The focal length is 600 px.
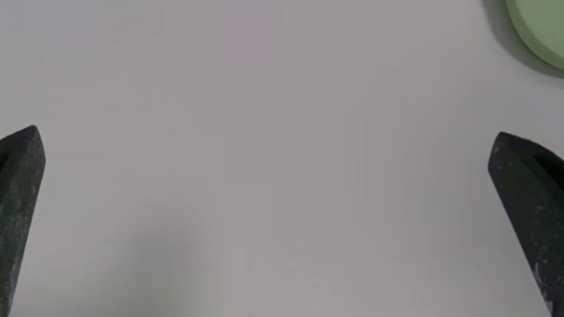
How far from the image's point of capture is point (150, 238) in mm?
240

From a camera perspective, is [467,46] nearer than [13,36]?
No

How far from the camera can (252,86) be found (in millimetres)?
280

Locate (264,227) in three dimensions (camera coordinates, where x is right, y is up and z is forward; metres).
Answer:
(-0.008, -0.029, 0.251)

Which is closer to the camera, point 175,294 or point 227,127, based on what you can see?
point 175,294

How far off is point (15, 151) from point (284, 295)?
154 millimetres

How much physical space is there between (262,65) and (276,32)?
0.021 metres

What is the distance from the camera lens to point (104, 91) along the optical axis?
0.266m

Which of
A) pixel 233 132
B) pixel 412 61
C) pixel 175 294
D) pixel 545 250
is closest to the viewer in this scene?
pixel 545 250

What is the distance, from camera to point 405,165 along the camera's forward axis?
0.276 meters

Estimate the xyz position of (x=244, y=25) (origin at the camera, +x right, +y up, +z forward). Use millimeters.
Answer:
(-19, 65, 295)

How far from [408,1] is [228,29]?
97 mm

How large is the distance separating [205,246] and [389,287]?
0.077 meters

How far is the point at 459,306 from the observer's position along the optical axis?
0.821 feet

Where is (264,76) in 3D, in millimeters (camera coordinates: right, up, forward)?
(-9, 38, 284)

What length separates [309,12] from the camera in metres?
0.306

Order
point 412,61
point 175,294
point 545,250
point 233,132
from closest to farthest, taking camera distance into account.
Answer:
point 545,250
point 175,294
point 233,132
point 412,61

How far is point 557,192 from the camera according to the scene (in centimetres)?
10.6

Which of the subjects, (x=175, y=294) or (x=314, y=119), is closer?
(x=175, y=294)

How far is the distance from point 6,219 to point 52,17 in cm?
21.1

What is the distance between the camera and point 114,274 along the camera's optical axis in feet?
0.758

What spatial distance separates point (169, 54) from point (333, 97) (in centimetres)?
8.0

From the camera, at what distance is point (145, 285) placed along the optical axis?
0.758ft
